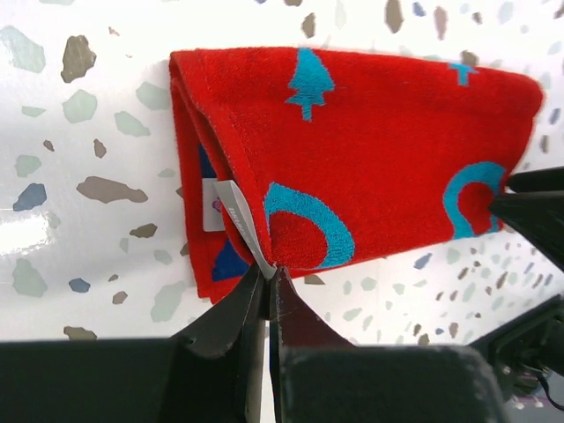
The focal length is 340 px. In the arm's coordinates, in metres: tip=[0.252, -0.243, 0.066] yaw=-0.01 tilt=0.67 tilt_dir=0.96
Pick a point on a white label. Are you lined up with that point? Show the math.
White label: at (210, 211)
Where the gripper would land if lowered straight down: (231, 230)
Offset right in the picture ≈ -0.012 m
Offset up in the picture ≈ 0.013 m
Picture right, in the arm's axes = (cos(yaw), sin(yaw)) = (cos(-0.01), sin(-0.01)) = (1.000, -0.010)
Picture up, in the arm's axes = (-sin(yaw), cos(yaw)) = (0.010, 1.000)
Move = offset right × picture right + offset up × picture up = -0.012 × (1.000, -0.010) + 0.013 × (0.010, 1.000) = (-0.012, 0.013) m
New position = tip + move = (0.252, -0.243) + (-0.012, 0.013) = (0.240, -0.230) m
Length of the move = √((-0.012)² + 0.013²) = 0.018 m
Lined up (within 0.02 m)? 0.018 < 0.02, so yes
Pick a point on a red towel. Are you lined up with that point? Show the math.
Red towel: at (361, 158)
Where the gripper would land if lowered straight down: (231, 230)
Offset right in the picture ≈ 0.080 m
Offset up in the picture ≈ 0.039 m
Picture right, in the arm's axes = (cos(yaw), sin(yaw)) = (cos(-0.01), sin(-0.01)) = (1.000, -0.010)
Picture up, in the arm's axes = (-sin(yaw), cos(yaw)) = (0.010, 1.000)
Move = offset right × picture right + offset up × picture up = 0.080 × (1.000, -0.010) + 0.039 × (0.010, 1.000) = (0.080, 0.038) m
New position = tip + move = (0.252, -0.243) + (0.080, 0.038) = (0.332, -0.205) m
Length of the move = √(0.080² + 0.038²) = 0.089 m
Lined up (within 0.02 m)? 0.089 ≥ 0.02, so no
